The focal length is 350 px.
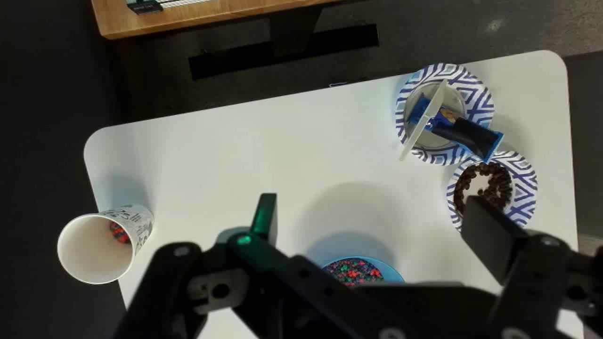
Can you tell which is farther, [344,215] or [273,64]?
[273,64]

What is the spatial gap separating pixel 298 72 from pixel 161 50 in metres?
0.466

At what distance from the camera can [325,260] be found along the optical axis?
1.847 ft

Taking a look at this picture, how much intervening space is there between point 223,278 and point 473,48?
1385 millimetres

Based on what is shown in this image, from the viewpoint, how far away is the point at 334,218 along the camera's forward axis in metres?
0.553

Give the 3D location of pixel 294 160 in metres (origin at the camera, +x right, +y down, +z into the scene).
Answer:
(-0.015, -0.016, 0.534)

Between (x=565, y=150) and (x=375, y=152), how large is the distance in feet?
1.041

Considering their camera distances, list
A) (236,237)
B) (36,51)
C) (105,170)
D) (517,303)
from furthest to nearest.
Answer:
1. (36,51)
2. (105,170)
3. (236,237)
4. (517,303)

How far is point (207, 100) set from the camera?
1199 mm

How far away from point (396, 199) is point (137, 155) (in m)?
0.405

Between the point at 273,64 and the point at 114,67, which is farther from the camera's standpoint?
the point at 273,64

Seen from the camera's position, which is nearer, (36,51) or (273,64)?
(36,51)

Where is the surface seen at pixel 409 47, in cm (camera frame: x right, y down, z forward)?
(37.5, -43.8, 123.0)

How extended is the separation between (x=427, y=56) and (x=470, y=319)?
4.277ft

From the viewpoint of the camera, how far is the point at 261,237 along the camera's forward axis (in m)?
0.123

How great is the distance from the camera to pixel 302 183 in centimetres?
54.1

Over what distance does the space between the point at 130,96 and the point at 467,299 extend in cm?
82.1

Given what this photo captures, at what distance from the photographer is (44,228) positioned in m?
0.750

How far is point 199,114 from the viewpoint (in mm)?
511

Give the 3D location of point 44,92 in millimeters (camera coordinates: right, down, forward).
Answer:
(-531, -160, 709)

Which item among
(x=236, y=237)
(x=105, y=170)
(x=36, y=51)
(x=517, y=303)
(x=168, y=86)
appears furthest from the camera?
(x=168, y=86)

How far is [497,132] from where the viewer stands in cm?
50.5

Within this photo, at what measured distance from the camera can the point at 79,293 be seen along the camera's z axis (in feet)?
2.558
